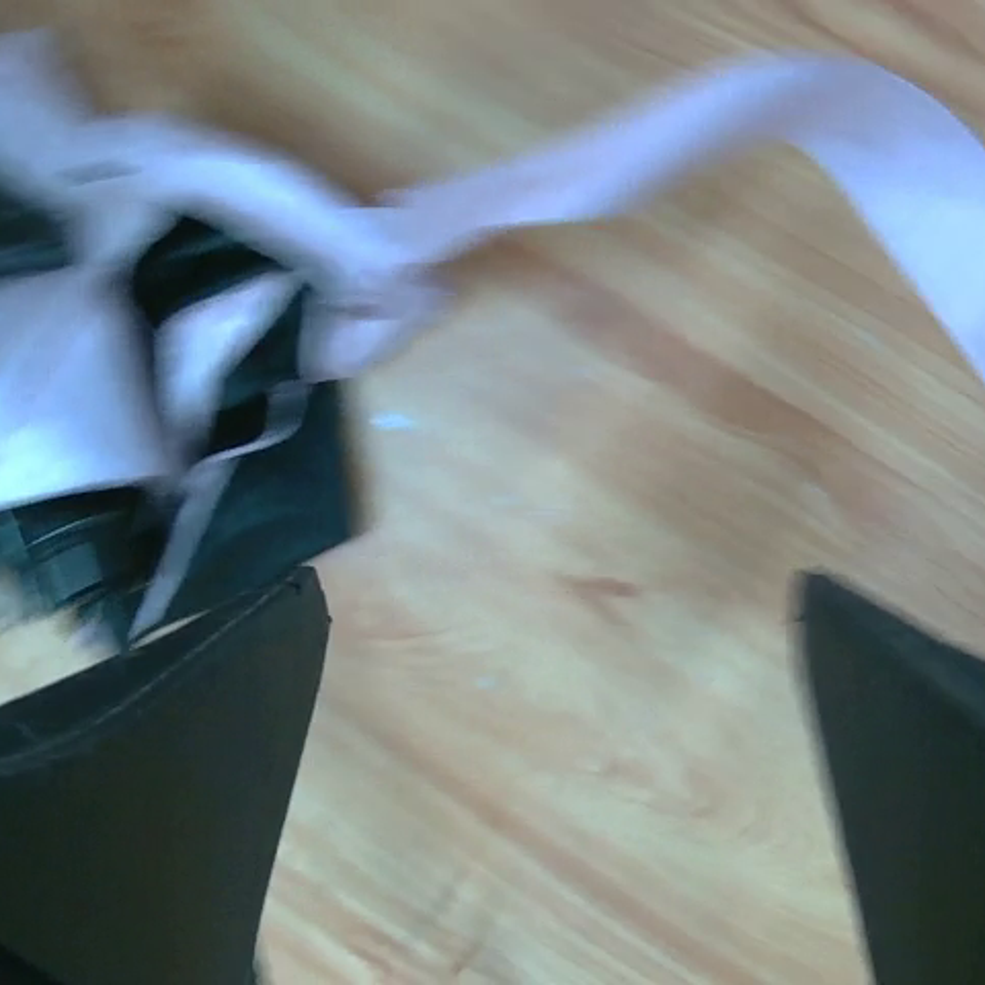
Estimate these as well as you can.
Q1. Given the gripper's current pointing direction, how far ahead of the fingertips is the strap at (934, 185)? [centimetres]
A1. 11.1 centimetres

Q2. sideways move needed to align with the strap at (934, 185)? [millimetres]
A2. right 96 millimetres

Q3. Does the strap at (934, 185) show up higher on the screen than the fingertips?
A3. yes

